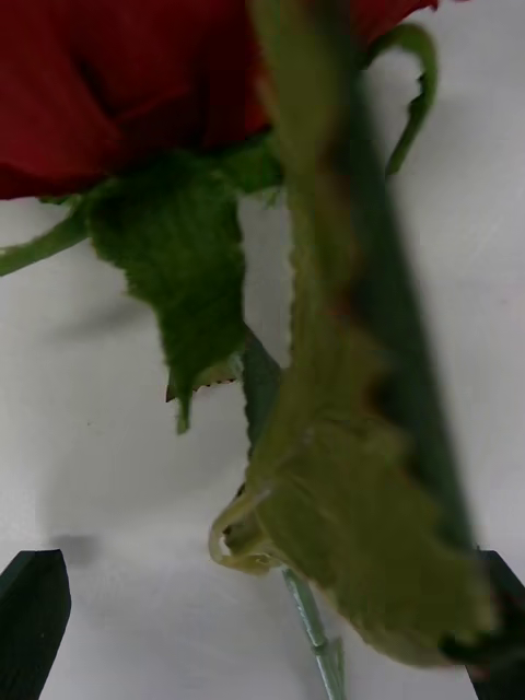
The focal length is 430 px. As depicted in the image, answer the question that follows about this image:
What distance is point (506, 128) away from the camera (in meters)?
0.088

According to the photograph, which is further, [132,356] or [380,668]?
[380,668]

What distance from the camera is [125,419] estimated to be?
10.2cm

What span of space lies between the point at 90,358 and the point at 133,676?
0.099 metres

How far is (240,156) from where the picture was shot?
8.1 centimetres

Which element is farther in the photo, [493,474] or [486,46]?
[493,474]

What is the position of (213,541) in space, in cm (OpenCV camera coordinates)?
(-1.2, 4.9, 11.0)

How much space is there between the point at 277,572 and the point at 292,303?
0.074m

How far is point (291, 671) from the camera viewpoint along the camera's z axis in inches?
5.07

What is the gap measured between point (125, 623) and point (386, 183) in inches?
5.18

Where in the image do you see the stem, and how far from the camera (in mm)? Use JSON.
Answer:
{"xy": [312, 630], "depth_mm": 122}

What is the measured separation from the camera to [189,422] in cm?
10.2

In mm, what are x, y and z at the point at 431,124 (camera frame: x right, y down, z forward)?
(35, -47, 87)

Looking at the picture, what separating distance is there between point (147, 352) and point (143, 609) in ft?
0.247

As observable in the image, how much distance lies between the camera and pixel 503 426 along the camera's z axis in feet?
0.357

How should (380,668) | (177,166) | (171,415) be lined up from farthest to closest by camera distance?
(380,668) > (171,415) > (177,166)

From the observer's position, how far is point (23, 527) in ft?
0.355

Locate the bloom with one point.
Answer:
(119,98)

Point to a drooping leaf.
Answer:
(362, 525)

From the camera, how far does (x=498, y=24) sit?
8.3cm
